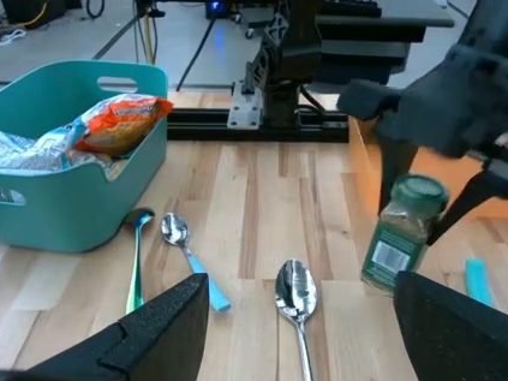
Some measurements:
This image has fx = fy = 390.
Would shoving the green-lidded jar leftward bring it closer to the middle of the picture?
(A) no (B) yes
B
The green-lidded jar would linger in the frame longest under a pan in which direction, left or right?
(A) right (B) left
A
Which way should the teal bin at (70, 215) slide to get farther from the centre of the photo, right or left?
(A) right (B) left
B
